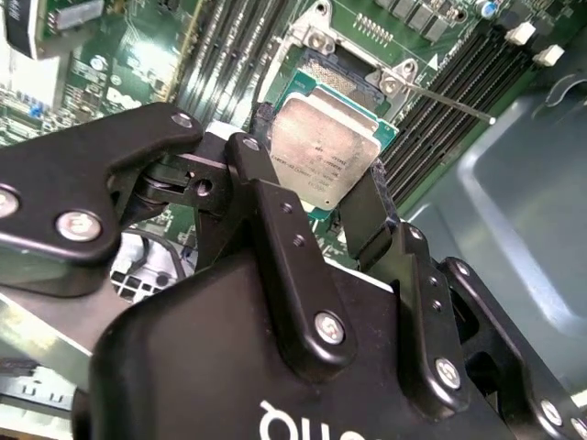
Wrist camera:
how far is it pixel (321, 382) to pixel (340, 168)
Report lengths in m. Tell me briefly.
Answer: Measured point to point, pixel (321, 382) and pixel (340, 168) are 0.100 m apart.
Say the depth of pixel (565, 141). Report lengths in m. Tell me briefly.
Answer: From the viewpoint of this photo, pixel (565, 141) is 0.170 m away.
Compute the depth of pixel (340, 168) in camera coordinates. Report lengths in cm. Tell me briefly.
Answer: Relative to the camera, pixel (340, 168) sits at a depth of 15.0 cm.
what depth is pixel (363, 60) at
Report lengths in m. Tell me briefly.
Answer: In camera coordinates, pixel (363, 60) has a depth of 0.190 m.
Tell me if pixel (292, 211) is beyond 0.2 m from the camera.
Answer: Nope.
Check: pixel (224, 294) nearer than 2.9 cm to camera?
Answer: Nope.
